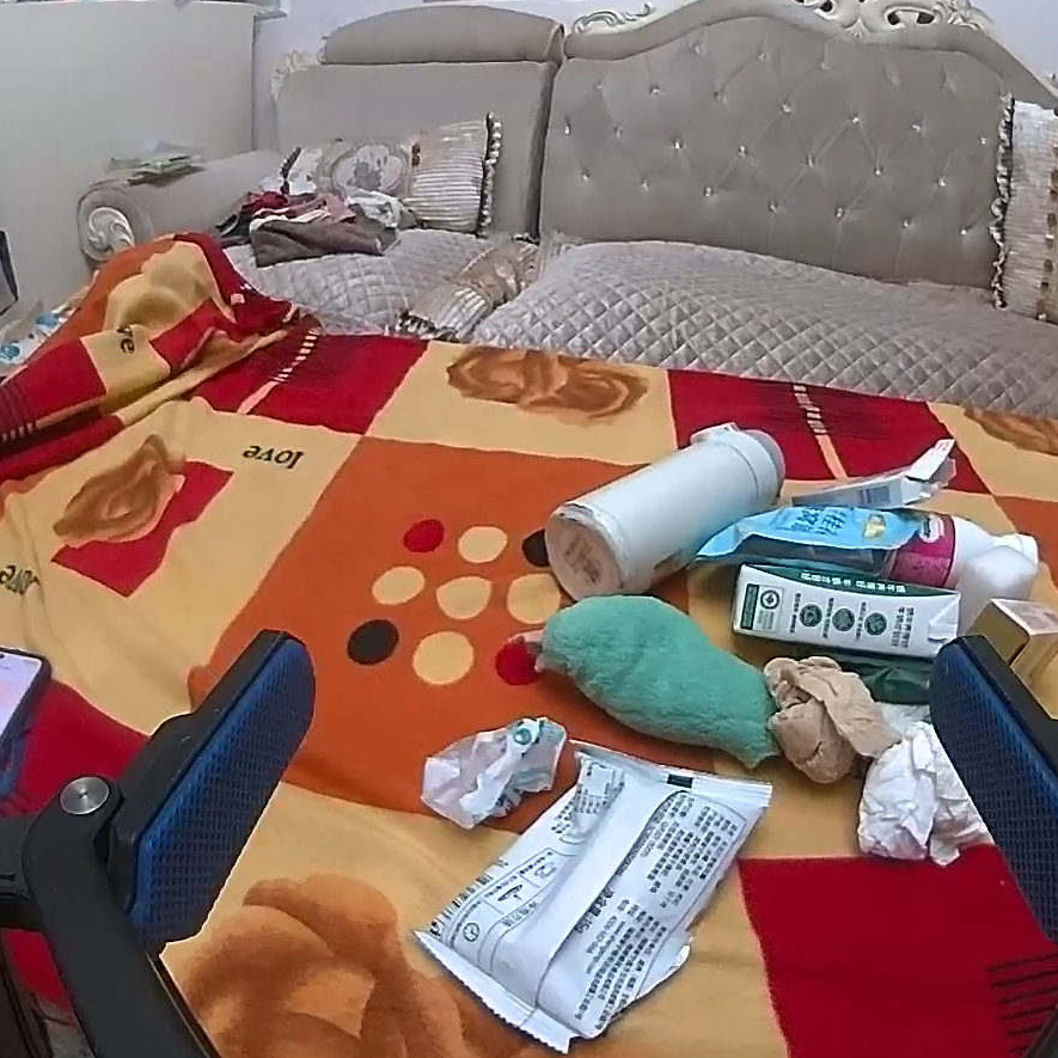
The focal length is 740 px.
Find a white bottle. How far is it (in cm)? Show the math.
Position in the image: (662, 511)
Endpoints: (643, 468), (692, 560)
Size in pixels = √((692 − 643)² + (560 − 468)²) = 104 px
True size ≈ 5.9 cm
Distance = focal length × true size / size in pixels = 740 × 5.9 / 104 = 42.0 cm
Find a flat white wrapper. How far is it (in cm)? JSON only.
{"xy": [601, 881], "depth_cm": 22.6}
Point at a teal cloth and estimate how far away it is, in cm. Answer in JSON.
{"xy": [668, 672], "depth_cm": 31.8}
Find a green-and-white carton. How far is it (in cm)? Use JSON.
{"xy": [842, 613], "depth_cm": 35.4}
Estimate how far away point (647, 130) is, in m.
1.654
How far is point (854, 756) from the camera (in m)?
0.286
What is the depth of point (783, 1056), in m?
0.187
